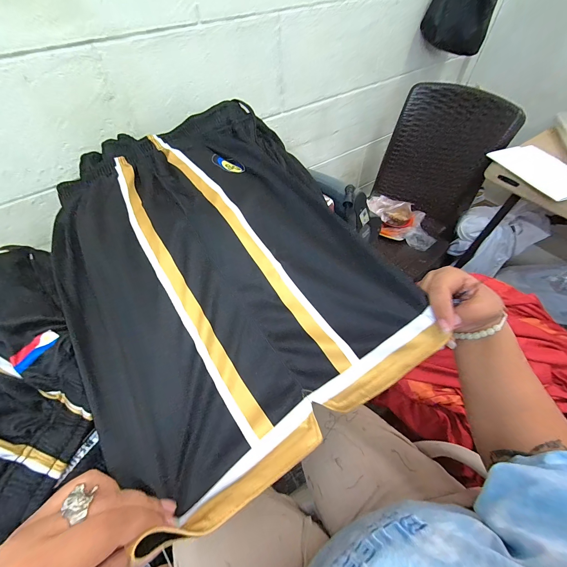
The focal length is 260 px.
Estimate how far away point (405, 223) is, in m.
0.941
